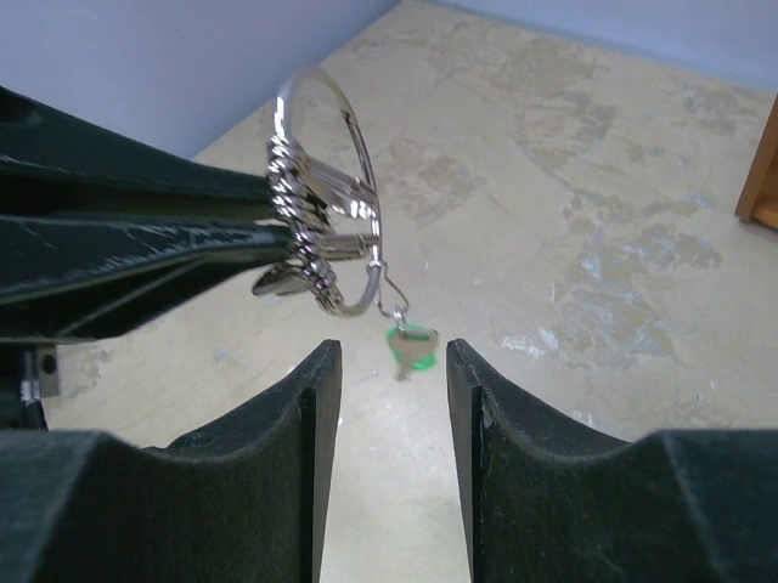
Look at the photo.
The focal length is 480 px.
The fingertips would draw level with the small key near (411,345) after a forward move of 13.5 cm.
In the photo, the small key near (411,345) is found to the right of the gripper.
